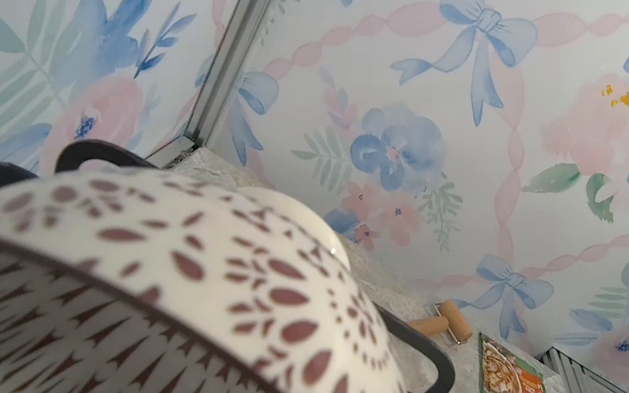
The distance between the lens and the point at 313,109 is 70.2 cm.
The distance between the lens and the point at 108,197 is 7.7 cm.
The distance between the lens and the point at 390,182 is 71.8 cm.
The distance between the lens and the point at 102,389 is 13.3 cm.
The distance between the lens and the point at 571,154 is 61.7 cm.
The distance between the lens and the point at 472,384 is 59.7 cm.
